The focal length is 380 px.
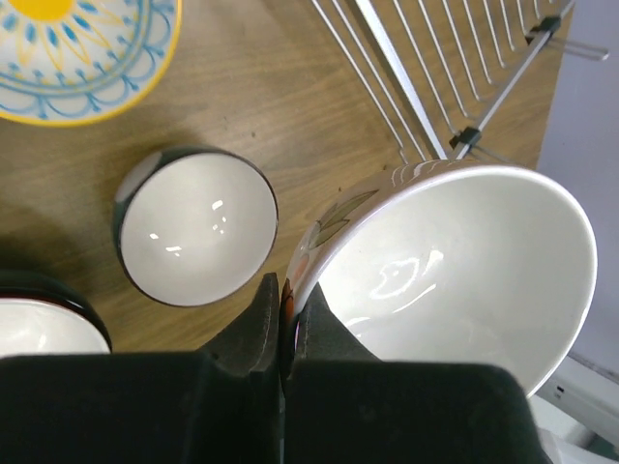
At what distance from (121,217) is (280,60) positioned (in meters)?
0.178

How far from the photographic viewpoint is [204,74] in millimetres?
275

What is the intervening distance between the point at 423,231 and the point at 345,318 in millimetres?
54

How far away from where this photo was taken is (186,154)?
0.229 m

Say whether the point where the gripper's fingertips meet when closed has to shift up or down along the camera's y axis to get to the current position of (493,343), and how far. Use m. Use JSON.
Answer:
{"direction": "down", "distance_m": 0.029}

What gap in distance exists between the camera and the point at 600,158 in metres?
0.618

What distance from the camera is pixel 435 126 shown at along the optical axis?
0.455 metres

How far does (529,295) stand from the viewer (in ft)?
0.515

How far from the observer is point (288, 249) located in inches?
15.42

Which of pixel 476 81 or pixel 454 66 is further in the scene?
pixel 476 81

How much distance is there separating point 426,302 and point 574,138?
63.0 centimetres

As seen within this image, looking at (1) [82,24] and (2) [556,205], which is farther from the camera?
(1) [82,24]

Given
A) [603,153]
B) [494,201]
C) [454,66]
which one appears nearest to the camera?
[494,201]

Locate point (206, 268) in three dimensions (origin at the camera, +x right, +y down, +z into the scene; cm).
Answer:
(-8.3, 2.5, 29.7)

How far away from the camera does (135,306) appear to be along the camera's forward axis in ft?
1.034

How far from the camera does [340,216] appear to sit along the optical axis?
120 mm

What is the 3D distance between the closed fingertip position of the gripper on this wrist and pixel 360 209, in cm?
5.0

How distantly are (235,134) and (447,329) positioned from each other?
0.724ft

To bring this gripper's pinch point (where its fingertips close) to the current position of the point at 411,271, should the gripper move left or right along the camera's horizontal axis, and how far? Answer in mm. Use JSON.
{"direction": "right", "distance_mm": 54}

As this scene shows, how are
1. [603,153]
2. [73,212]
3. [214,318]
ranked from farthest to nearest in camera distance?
[603,153] > [214,318] > [73,212]

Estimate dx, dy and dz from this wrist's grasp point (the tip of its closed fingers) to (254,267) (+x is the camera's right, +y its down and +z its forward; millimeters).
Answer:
(-38, 5, 145)

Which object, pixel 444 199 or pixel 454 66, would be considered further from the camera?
pixel 454 66

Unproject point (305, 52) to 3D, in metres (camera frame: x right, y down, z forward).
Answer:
(-0.006, -0.154, 0.315)

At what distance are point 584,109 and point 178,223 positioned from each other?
0.659 metres

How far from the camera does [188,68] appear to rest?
0.876 feet

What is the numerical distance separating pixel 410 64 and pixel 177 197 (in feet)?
0.908

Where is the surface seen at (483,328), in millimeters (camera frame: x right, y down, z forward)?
(78, 42, 172)
